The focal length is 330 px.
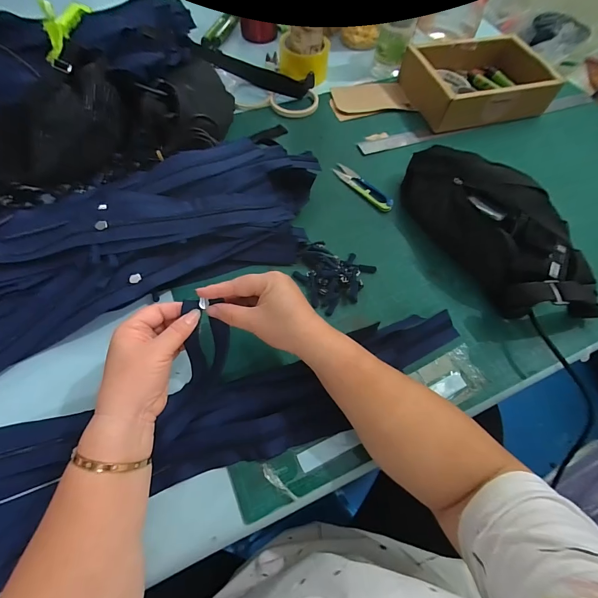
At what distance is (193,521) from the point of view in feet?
1.081

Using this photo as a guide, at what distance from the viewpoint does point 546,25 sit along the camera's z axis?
1.509 m

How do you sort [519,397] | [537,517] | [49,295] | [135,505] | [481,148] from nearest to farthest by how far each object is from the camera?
1. [537,517]
2. [135,505]
3. [49,295]
4. [481,148]
5. [519,397]

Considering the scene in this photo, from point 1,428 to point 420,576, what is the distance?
0.496 metres

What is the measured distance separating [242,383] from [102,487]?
148mm

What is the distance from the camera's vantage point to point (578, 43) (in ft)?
4.679

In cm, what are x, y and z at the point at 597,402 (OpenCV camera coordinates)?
(102.5, 35.4, 114.1)

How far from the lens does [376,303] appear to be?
17.49 inches

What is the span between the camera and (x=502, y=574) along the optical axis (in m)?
0.232

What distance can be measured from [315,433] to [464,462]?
0.146 metres

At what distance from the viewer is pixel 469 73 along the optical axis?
67.6 cm

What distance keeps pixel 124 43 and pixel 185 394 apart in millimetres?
609

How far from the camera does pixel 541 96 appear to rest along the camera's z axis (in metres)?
0.600

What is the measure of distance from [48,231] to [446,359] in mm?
510

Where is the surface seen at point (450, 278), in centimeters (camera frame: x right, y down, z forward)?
(20.8, -2.9, 45.5)

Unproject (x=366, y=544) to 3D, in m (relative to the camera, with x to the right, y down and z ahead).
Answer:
(0.084, 0.304, 0.412)

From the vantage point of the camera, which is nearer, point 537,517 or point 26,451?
point 537,517

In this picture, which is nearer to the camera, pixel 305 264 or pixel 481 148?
pixel 305 264

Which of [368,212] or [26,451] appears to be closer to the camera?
[26,451]

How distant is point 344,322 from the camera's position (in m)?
0.428

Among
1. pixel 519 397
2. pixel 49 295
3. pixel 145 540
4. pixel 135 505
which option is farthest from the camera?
pixel 519 397

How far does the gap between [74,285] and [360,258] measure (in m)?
0.360

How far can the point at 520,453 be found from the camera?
124.4 centimetres
